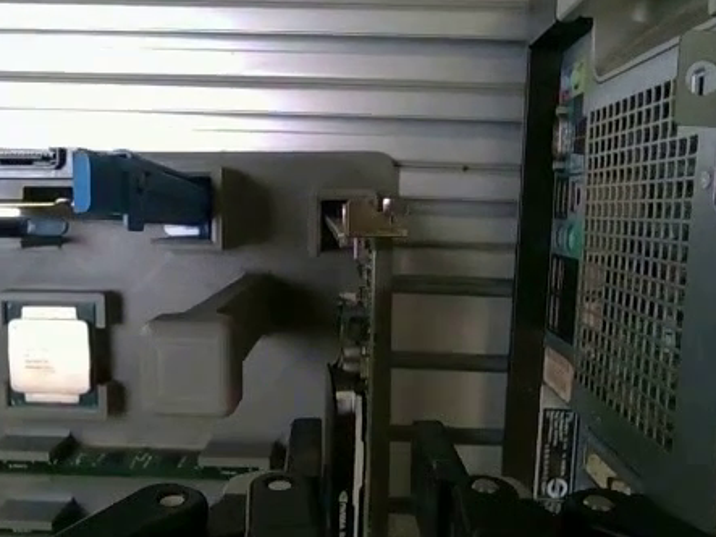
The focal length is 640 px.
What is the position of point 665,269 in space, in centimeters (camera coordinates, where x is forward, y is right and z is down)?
(19.9, 9.3, 0.0)

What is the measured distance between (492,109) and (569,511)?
25.2 cm

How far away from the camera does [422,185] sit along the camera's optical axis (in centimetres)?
32.7

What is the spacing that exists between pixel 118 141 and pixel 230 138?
0.193 feet

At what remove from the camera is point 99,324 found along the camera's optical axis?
1.028 feet

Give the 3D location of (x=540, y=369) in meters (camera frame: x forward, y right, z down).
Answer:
(0.317, 0.089, 0.049)

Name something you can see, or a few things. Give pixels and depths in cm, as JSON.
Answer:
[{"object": "gpu", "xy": [356, 355], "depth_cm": 25.8}]

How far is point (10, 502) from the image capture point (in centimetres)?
32.5

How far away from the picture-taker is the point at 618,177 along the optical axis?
235 millimetres

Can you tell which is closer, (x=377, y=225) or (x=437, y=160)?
(x=377, y=225)

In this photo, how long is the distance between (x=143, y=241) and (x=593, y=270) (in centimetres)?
21.3

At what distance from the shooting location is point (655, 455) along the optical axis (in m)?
0.199

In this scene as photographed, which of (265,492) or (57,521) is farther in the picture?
(57,521)

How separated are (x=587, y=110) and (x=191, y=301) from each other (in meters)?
0.205

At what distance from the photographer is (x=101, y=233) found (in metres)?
0.320

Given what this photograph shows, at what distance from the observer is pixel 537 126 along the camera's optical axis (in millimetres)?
303

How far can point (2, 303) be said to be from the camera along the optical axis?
309mm

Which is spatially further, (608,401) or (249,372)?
(249,372)
